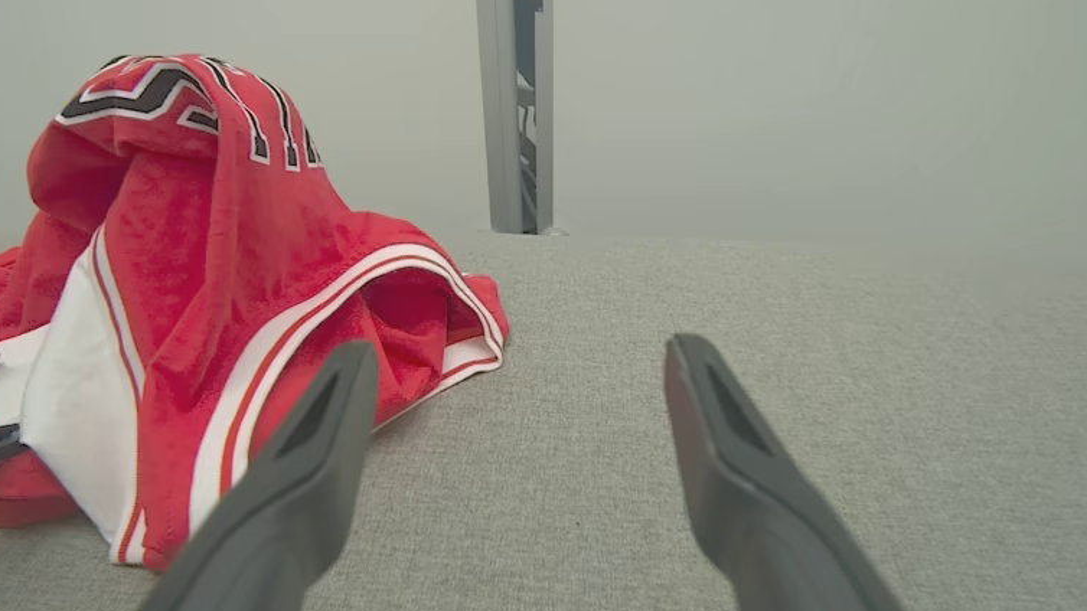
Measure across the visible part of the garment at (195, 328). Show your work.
True span ≈ 16.2 cm
Endpoints: (18, 525), (329, 182)
Apparent span = √((329 - 18)² + (525 - 182)²) = 463 px
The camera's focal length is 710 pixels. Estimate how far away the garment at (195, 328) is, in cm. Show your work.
Depth = focal length × true span / apparent span = 710 × 16.2 / 463 = 24.8 cm
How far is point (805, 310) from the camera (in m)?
0.36
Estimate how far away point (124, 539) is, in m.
0.23
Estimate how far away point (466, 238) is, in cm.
46.1
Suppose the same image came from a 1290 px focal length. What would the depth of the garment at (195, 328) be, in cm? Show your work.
Depth = focal length × true span / apparent span = 1290 × 16.2 / 463 = 45.1 cm
